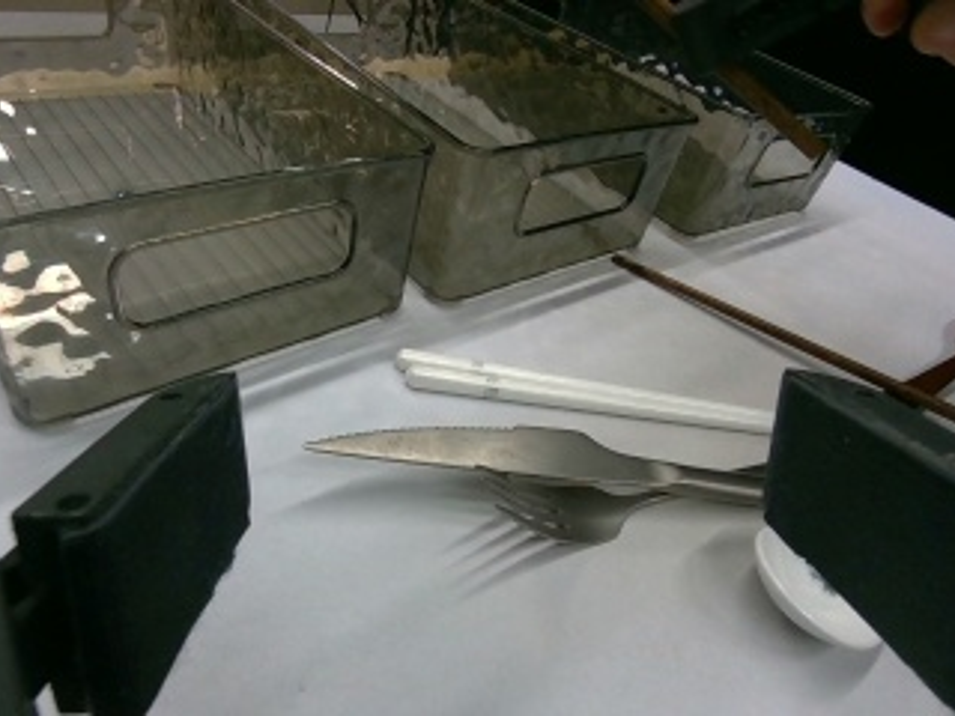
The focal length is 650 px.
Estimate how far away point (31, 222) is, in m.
0.16
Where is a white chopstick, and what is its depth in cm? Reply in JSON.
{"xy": [437, 374], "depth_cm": 25.5}
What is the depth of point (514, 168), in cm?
26.1
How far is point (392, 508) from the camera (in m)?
0.21
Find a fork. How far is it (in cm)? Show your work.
Location: (568, 514)
Edges: (576, 540), (582, 486)
Size in the image = sqrt((582 - 576)**2 + (540 - 486)**2) = 54 px
True size ~ 1.9 cm
Depth = focal length * true size / size in the image = 650 * 1.9 / 54 = 22.9 cm
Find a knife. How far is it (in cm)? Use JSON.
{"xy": [556, 454], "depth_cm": 21.8}
